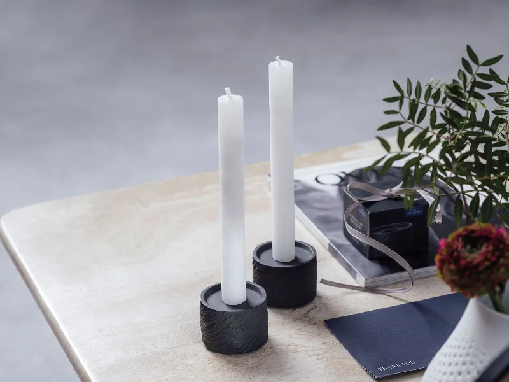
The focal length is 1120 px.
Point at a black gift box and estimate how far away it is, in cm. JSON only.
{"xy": [387, 223], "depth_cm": 142.1}
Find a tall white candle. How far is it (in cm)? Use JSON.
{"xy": [231, 197], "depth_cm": 123.2}
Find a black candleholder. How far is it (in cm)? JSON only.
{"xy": [233, 321], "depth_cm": 125.4}
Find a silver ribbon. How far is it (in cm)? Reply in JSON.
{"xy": [377, 244], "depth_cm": 139.5}
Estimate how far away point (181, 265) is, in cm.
147.9
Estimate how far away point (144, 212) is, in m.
1.64
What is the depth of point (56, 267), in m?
1.49
